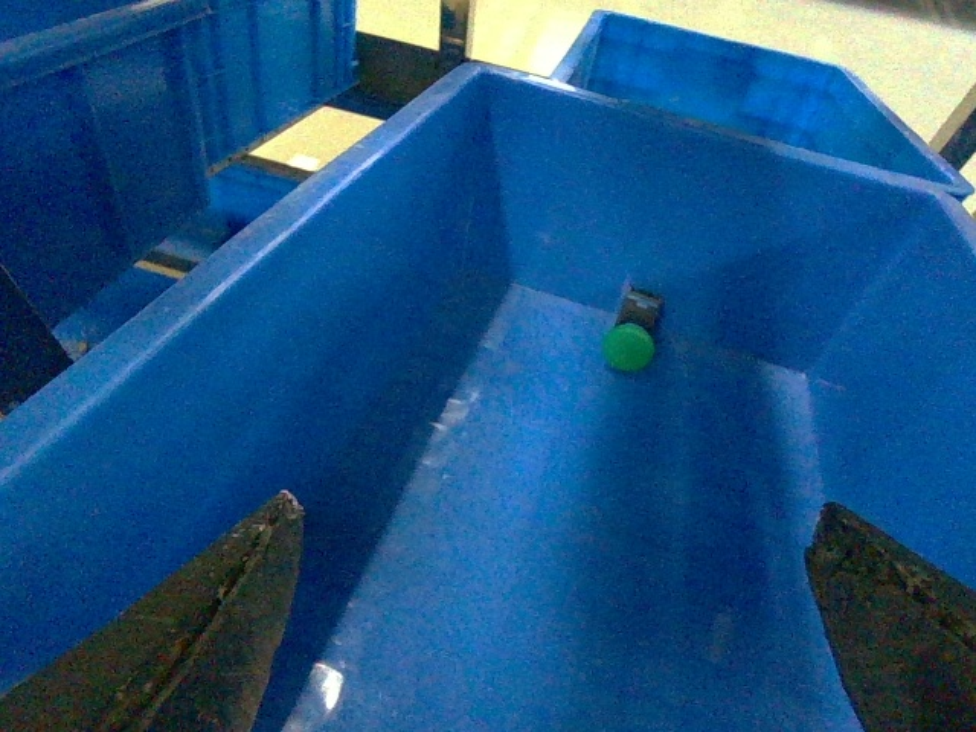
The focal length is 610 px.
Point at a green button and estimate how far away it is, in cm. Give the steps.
Position in the image: (629, 343)
Edges: (603, 347), (654, 347)
Size in pixels = 654 - 603 = 51 px
Real size ~ 3.8 cm
Distance from the camera = focal length * real size / size in pixels = 610 * 3.8 / 51 = 45.5 cm
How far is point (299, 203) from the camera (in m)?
0.256
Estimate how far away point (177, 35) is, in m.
0.441
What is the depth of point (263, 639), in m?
0.085
